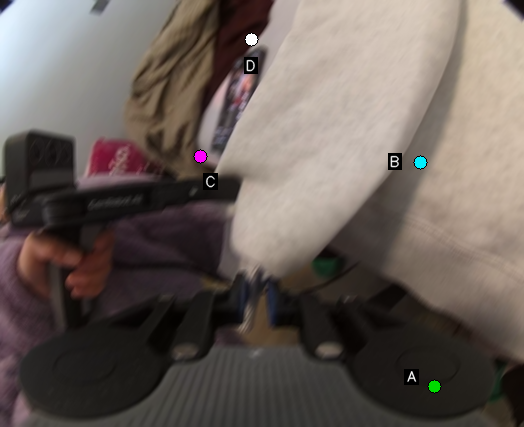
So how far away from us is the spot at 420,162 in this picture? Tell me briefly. Maybe 12.4 centimeters.
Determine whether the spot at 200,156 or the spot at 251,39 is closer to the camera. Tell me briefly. The spot at 251,39 is closest.
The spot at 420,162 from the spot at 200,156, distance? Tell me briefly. roughly 34.3 centimeters
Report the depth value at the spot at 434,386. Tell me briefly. Its depth is about 3.5 centimeters.
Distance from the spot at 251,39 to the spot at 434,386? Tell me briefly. Estimated: 41.4 centimeters.
